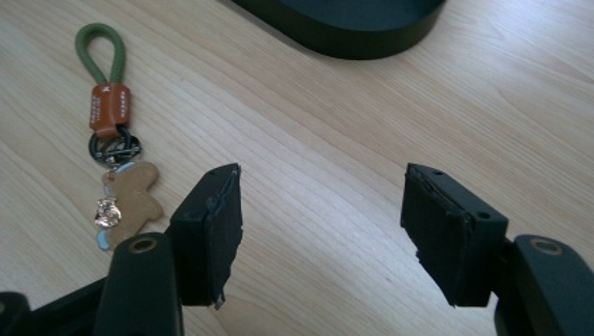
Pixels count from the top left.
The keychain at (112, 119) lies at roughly 20.0 cm from the camera.
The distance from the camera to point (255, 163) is 20.2 cm.
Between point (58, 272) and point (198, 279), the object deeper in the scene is point (58, 272).
